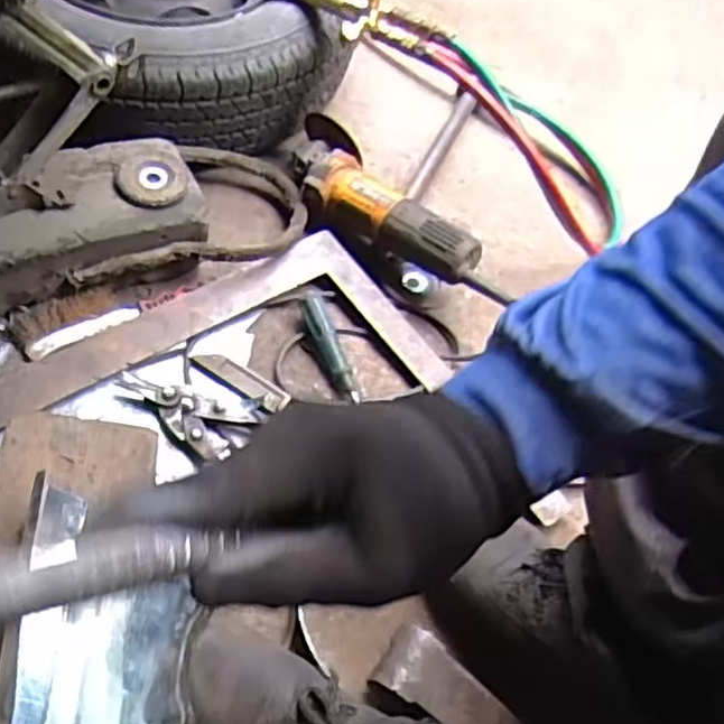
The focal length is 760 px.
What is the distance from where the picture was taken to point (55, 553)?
0.594 metres

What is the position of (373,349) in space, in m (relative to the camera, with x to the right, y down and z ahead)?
(0.006, -0.013, 0.859)

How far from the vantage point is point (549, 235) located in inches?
41.87

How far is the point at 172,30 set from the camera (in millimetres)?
861

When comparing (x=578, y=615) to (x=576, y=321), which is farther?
(x=578, y=615)

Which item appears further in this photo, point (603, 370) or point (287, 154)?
point (287, 154)

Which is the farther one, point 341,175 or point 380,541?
point 341,175

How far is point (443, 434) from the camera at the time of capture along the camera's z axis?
1.047 ft

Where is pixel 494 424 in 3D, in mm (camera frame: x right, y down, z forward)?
(52, 26, 329)

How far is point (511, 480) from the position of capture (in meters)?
0.326

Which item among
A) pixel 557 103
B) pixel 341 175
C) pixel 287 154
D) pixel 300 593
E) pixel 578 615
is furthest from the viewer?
pixel 557 103

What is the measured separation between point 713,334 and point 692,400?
0.028m

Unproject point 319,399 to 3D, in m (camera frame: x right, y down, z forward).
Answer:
(-0.050, 0.040, 0.798)

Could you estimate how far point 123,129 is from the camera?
843mm

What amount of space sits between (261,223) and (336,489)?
2.311 feet

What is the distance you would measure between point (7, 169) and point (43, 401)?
233mm

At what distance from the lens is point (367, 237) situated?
3.002 feet

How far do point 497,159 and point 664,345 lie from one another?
2.826 feet

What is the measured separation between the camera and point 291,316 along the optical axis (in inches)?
34.12

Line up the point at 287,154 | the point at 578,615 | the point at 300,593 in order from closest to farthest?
the point at 300,593 → the point at 578,615 → the point at 287,154

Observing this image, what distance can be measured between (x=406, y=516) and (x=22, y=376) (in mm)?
548

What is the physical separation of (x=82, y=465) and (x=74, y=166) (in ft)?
1.079

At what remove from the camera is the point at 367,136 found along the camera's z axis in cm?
111.3
